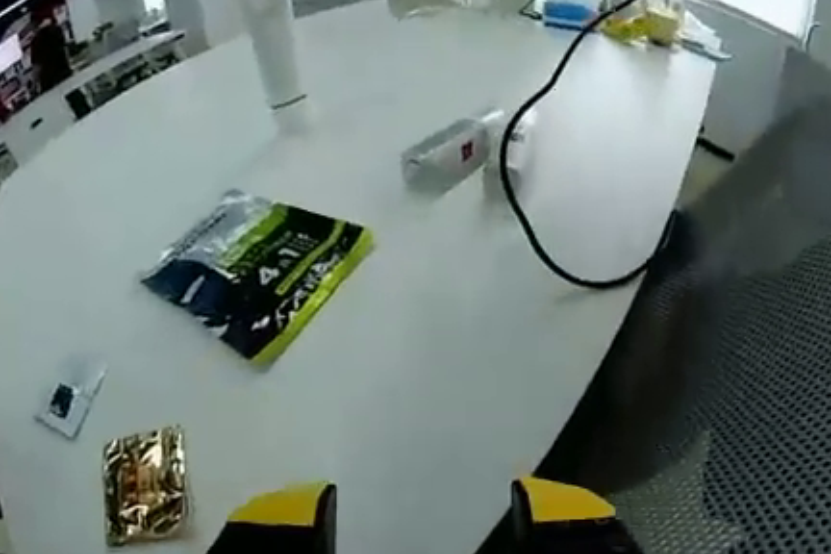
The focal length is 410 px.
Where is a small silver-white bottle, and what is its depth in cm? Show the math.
Position in the image: (449, 151)
Endpoints: (442, 128), (471, 172)
Span in pixels = sqrt((471 - 442)^2 + (172 - 128)^2) = 53 px
True span: about 4.3 cm
Depth = focal length * true span / span in pixels = 410 * 4.3 / 53 = 33.3 cm
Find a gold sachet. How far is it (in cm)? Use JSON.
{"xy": [143, 483], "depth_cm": 16.2}
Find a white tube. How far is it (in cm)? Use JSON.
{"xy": [274, 41], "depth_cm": 32.3}
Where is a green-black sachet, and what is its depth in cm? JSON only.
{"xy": [262, 268], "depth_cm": 25.6}
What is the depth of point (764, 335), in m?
0.150
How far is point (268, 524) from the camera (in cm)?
8.2
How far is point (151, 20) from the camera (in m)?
3.083
